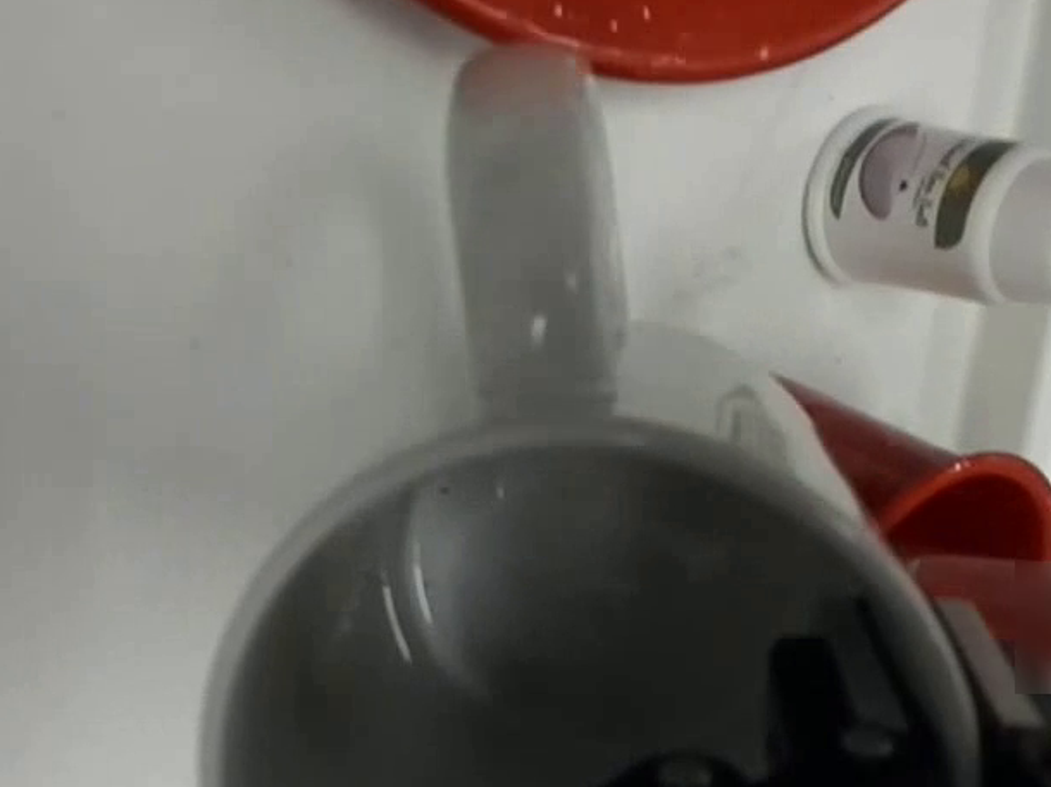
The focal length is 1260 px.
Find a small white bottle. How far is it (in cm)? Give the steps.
Pixel: (953, 212)
Endpoints: (950, 294), (988, 138)
Size in pixels = sqrt((988 - 950)^2 + (294 - 138)^2) = 161 px
Actual size ≈ 3.5 cm
Depth = focal length * actual size / size in pixels = 1260 * 3.5 / 161 = 27.4 cm
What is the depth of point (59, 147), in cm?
20.6
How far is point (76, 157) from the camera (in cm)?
20.8
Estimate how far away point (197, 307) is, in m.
0.229
